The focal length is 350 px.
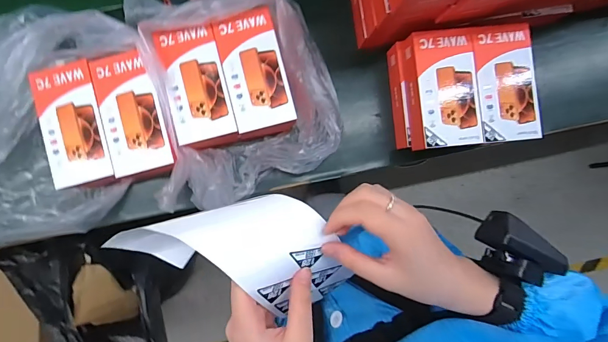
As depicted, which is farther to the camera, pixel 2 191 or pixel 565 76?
pixel 565 76

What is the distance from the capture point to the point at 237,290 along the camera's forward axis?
26.8cm

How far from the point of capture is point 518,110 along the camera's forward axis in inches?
22.22

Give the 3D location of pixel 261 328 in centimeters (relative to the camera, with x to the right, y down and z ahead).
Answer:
(-3.3, 11.8, 27.2)

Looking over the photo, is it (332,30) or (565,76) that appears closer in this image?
(332,30)

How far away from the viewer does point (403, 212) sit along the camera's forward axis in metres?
0.282

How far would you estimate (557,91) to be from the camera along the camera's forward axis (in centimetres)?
76.7

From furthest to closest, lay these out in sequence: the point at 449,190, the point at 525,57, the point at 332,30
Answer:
1. the point at 449,190
2. the point at 332,30
3. the point at 525,57

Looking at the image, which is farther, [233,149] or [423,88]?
[233,149]

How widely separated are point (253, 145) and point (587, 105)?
72.9 centimetres

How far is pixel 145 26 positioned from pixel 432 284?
474 millimetres

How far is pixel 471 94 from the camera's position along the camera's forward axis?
0.559m

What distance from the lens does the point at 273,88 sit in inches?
20.94

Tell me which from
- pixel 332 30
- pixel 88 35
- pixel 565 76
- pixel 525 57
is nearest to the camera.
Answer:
pixel 88 35

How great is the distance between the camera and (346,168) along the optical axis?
651mm

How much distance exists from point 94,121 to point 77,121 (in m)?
0.026

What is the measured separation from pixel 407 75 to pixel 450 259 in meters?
0.370

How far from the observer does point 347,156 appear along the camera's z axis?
0.661 m

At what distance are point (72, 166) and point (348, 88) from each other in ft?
1.598

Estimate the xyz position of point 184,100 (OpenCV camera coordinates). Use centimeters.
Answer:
(-18.1, -10.7, 52.1)

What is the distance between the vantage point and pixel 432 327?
32.9 centimetres

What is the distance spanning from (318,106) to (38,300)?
0.919m

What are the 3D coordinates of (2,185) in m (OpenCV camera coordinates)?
(-0.540, 0.025, 0.605)
